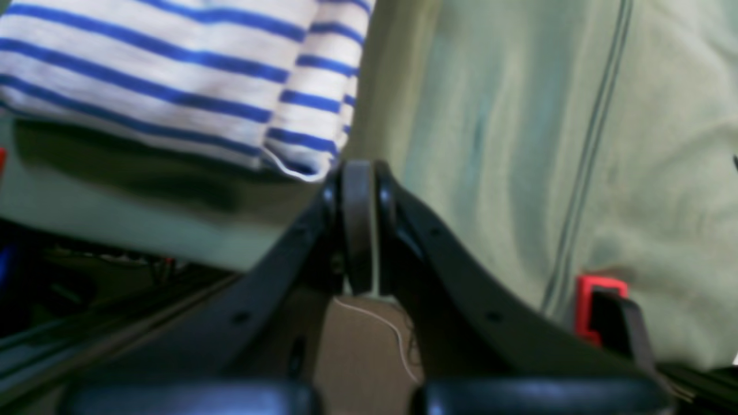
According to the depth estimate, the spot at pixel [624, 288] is 20 cm from the camera.
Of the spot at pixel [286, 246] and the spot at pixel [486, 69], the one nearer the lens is the spot at pixel [286, 246].
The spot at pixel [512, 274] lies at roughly 20 cm from the camera.
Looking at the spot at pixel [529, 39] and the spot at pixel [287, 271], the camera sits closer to the spot at pixel [287, 271].
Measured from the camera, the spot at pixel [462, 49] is 20 cm away.
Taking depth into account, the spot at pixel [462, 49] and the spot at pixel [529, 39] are 5 cm apart.
